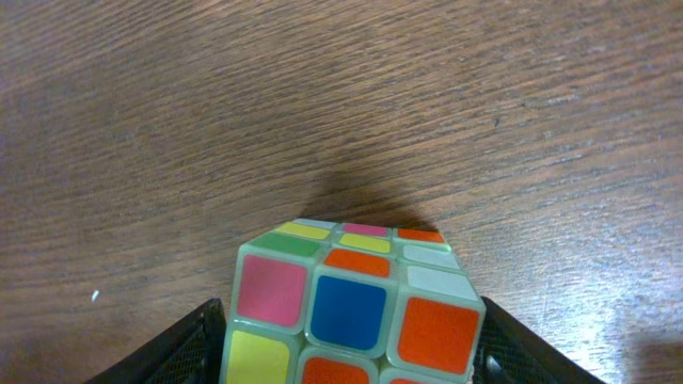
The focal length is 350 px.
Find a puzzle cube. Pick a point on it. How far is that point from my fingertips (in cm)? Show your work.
Where the fingertips would meet: at (337, 318), depth ~ 9.5 cm
Puzzle cube: at (354, 289), depth ~ 7.4 cm
Forward = object depth - fingertip depth = 7.4 - 9.5 = -2.1 cm
Right of the fingertips ~ 0.4 cm
Down from the fingertips ~ -1.4 cm
Total distance = sqrt(forward**2 + right**2 + down**2) = sqrt((-2.1)**2 + 0.4**2 + (-1.4)**2) = 2.6 cm
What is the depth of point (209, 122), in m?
0.138
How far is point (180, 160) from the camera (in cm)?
14.2
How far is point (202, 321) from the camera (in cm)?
8.1
